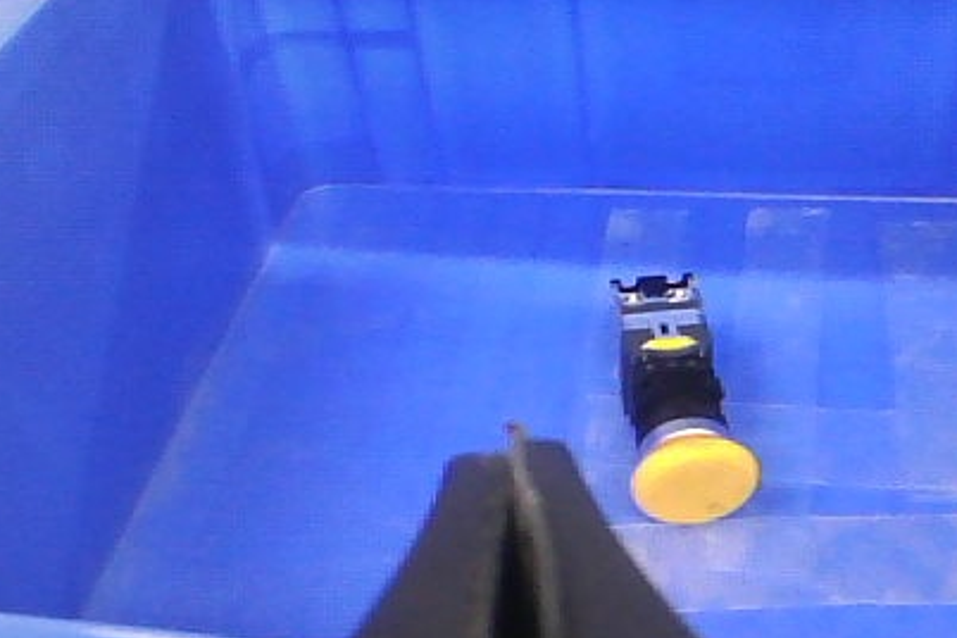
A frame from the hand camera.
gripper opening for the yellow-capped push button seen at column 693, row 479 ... 0.038 metres
